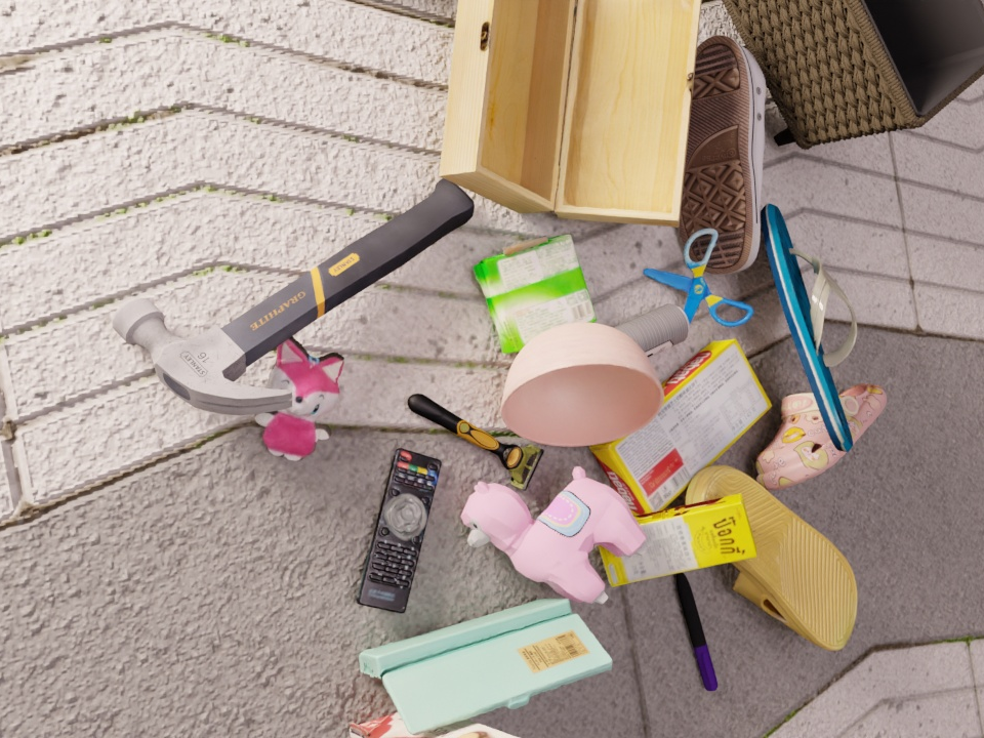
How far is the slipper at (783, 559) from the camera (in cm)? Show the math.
Edge pixels: (686, 489), (854, 626)
True size across the view ≈ 23.2 cm
Apparent size = √((854 - 686)² + (626 - 489)²) = 217 px
Focal length ≈ 940 px
Distance from the camera = focal length × true size / apparent size = 940 × 23.2 / 217 = 100.5 cm
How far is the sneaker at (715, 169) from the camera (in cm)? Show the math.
Edge pixels: (727, 37), (716, 273)
True size across the view ≈ 25.7 cm
Apparent size = √((727 - 716)² + (273 - 37)²) = 236 px
Distance from the camera = focal length × true size / apparent size = 940 × 25.7 / 236 = 102.4 cm
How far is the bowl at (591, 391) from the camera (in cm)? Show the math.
Edge pixels: (503, 389), (662, 389)
True size across the view ≈ 15.0 cm
Apparent size = 662 - 503 = 159 px
Distance from the camera = focal length × true size / apparent size = 940 × 15.0 / 159 = 88.7 cm
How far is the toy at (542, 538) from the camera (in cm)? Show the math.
Edge pixels: (461, 513), (607, 598)
True size across the view ≈ 15.7 cm
Apparent size = √((607 - 461)² + (598 - 513)²) = 169 px
Distance from the camera = focal length × true size / apparent size = 940 × 15.7 / 169 = 87.3 cm
